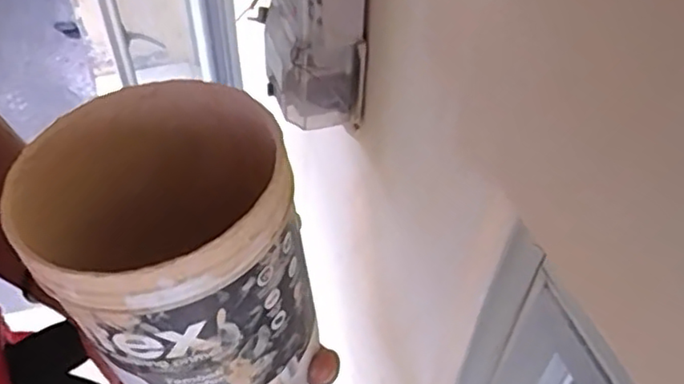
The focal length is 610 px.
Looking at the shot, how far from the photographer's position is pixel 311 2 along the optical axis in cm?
48.4

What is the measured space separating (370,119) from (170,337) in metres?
0.365

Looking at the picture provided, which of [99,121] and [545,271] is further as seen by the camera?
[545,271]

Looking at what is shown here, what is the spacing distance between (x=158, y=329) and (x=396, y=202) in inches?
13.76

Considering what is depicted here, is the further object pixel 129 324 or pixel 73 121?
pixel 73 121

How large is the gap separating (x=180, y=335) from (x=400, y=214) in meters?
0.342

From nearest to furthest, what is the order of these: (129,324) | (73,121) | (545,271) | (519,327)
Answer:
(129,324), (73,121), (545,271), (519,327)

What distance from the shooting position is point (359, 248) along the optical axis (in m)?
0.664

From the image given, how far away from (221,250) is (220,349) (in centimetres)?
5.8

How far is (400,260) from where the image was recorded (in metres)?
0.581

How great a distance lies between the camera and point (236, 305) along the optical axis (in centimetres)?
23.5

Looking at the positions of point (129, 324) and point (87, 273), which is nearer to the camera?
point (87, 273)

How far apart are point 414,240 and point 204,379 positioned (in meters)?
0.311

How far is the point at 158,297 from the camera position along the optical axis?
8.34 inches

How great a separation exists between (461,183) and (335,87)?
163mm

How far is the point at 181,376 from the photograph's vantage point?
0.255 metres

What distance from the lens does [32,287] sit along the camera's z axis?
1.238 ft

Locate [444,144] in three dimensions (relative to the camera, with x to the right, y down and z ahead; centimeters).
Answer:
(7.8, -3.6, 45.9)

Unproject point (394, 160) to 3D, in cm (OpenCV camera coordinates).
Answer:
(4.7, -2.8, 53.4)

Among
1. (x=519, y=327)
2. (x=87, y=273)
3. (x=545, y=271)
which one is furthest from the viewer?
(x=519, y=327)

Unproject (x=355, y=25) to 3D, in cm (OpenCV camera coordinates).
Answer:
(1.1, -13.9, 50.6)

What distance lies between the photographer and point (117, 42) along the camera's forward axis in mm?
1735

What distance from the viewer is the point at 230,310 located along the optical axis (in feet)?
0.768
